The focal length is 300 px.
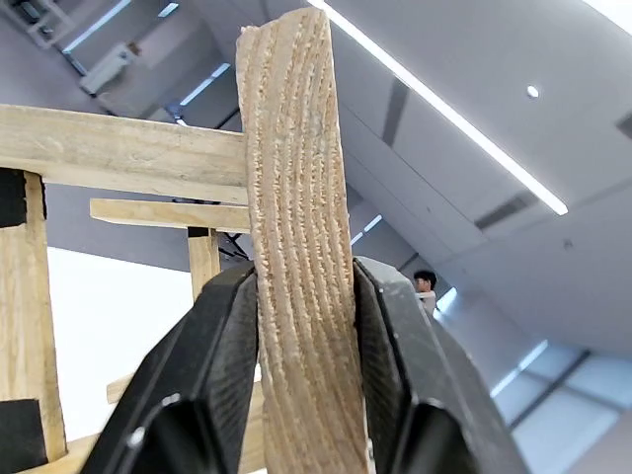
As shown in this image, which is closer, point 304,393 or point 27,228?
point 304,393

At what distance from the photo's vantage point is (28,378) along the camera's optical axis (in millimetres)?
111

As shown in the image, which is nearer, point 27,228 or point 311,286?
point 311,286

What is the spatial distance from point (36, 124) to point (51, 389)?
0.327ft

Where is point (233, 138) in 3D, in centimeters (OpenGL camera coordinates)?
(-2.8, 3.8, -10.1)

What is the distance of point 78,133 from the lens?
0.352ft

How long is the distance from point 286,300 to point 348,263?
0.067 ft

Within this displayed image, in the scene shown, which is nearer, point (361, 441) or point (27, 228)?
point (361, 441)

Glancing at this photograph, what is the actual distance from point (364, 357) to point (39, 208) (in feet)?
0.449

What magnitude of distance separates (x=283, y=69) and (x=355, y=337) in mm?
83

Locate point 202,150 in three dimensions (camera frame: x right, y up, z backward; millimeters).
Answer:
(-38, 35, -102)

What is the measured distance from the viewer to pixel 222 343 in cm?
6.1

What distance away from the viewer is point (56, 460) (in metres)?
0.112

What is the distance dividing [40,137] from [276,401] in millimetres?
124

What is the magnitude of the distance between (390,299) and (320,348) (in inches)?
1.05

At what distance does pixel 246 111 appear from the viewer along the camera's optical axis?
9.4cm

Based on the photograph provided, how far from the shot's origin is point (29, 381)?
0.363ft

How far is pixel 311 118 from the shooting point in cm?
9.3

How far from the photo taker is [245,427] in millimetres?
72

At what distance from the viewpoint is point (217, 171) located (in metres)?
0.100

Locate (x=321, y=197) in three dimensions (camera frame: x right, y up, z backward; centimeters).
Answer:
(0.2, 1.6, -9.0)
